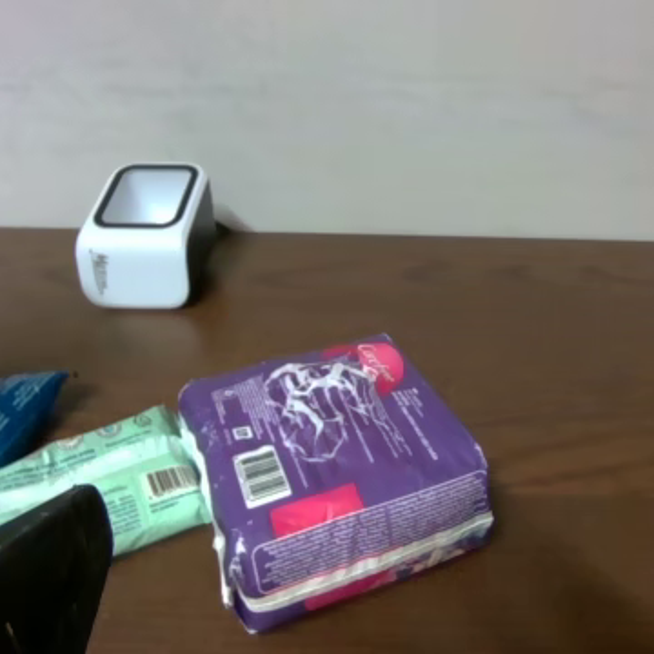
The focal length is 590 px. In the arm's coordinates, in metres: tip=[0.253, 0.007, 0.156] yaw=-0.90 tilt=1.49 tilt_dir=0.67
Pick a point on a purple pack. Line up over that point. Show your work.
Purple pack: at (344, 473)
Where the gripper would land: below the image
Error right in the image ≈ -0.025 m
Error up in the image ≈ 0.122 m
Image right, in the arm's axes = (cos(yaw), sin(yaw)) = (cos(-0.90), sin(-0.90)) = (0.622, -0.783)
Image up, in the arm's axes = (-sin(yaw), cos(yaw)) = (0.783, 0.622)
Move = error right × image right + error up × image up = -0.025 × (0.622, -0.783) + 0.122 × (0.783, 0.622) = (0.080, 0.095) m
New position = tip + move = (0.253, 0.007) + (0.080, 0.095) = (0.333, 0.102) m
Length of the move = √(0.080² + 0.095²) = 0.124 m
Lined up to begin with (within 0.02 m)? 0.124 ≥ 0.02, so no
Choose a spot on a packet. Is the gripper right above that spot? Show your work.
Packet: at (126, 456)
Where the gripper would land: below the image
Error right in the image ≈ -0.137 m
Error up in the image ≈ 0.154 m
Image right, in the arm's axes = (cos(yaw), sin(yaw)) = (cos(-0.90), sin(-0.90)) = (0.622, -0.783)
Image up, in the arm's axes = (-sin(yaw), cos(yaw)) = (0.783, 0.622)
Move = error right × image right + error up × image up = -0.137 × (0.622, -0.783) + 0.154 × (0.783, 0.622) = (0.035, 0.203) m
New position = tip + move = (0.253, 0.007) + (0.035, 0.203) = (0.288, 0.210) m
Length of the move = √(0.035² + 0.203²) = 0.206 m
Lined up (within 0.02 m)? 0.206 ≥ 0.02, so no
